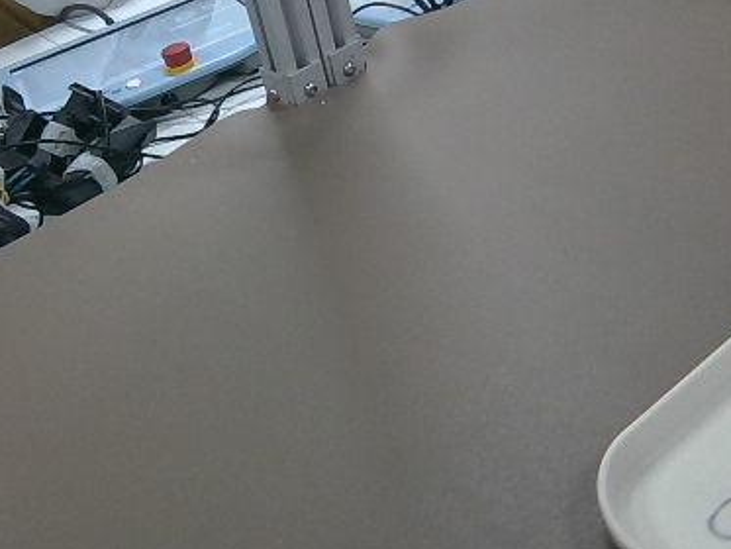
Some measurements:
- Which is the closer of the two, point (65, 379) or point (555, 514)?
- Point (555, 514).
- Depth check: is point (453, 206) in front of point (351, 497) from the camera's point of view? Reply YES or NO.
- NO.
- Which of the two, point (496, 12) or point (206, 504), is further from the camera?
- Point (496, 12).
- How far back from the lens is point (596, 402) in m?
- Approx. 0.352 m.
